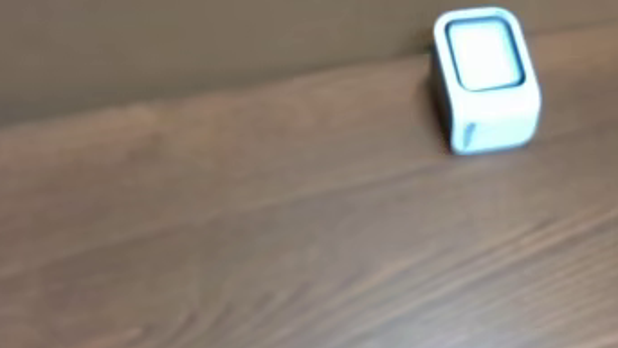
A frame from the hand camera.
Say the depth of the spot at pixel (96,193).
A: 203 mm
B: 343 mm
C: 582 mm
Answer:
C
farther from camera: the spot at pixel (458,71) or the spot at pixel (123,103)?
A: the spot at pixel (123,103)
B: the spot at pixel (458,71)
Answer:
A
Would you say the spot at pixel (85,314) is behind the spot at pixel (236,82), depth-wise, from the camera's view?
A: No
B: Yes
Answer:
A
